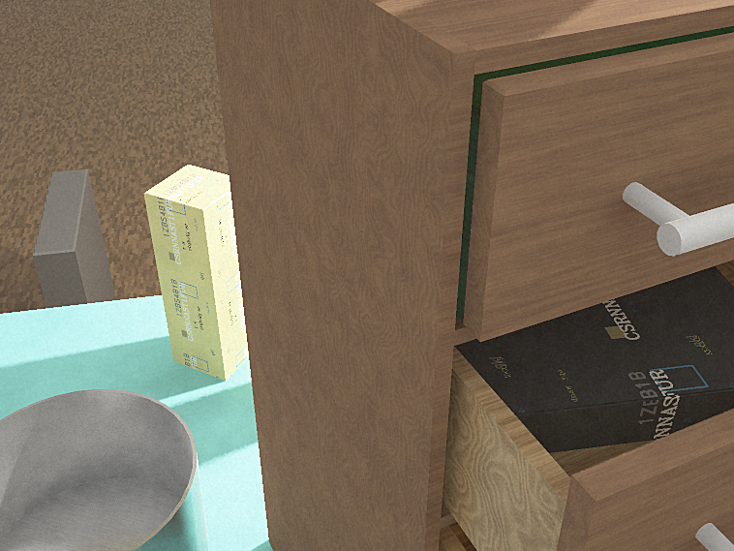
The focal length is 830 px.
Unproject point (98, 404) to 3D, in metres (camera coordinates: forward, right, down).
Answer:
(0.757, -0.245, 0.117)

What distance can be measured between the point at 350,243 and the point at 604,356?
145 mm

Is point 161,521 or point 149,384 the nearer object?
point 161,521

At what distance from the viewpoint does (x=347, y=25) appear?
30.9cm

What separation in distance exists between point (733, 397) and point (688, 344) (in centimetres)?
3.6

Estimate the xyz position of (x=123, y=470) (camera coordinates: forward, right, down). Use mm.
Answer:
(804, -236, 188)

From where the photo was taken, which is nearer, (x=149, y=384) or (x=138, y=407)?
(x=138, y=407)

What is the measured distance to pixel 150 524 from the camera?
0.764m

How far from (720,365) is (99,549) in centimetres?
56.9

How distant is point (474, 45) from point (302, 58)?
12.8 cm

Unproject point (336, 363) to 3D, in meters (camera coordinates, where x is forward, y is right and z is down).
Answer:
(0.428, -0.016, 0.045)

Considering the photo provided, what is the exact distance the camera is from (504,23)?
0.878ft

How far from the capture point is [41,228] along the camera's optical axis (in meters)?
1.807

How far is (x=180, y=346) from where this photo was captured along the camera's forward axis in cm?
93.5

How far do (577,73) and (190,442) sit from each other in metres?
0.536

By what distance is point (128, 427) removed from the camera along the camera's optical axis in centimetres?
77.1

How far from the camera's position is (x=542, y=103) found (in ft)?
0.832

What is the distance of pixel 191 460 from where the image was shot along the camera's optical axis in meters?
0.724

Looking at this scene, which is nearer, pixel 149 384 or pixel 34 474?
pixel 34 474

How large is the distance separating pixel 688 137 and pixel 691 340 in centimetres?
16.3

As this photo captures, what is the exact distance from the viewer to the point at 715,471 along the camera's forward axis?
28.2cm
